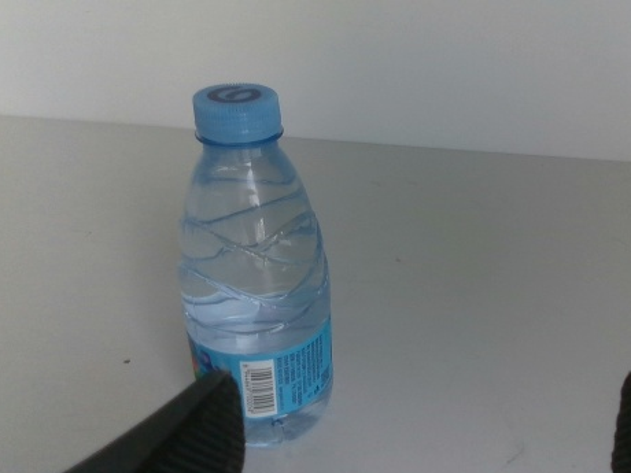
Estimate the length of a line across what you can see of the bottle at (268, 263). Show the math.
True size: about 6.1 cm
Endpoints: (178, 267), (326, 262)
Size in pixels = sqrt((326 - 178)^2 + (267 - 262)^2) = 148 px
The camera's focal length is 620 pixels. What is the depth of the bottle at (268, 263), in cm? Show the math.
Distance = focal length * true size / size in pixels = 620 * 6.1 / 148 = 25.6 cm
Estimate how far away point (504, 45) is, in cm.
58.6
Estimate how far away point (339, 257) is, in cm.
45.6
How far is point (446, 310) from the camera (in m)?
0.404
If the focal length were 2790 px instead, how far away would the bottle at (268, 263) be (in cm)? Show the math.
Distance = focal length * true size / size in pixels = 2790 * 6.1 / 148 = 115.0 cm
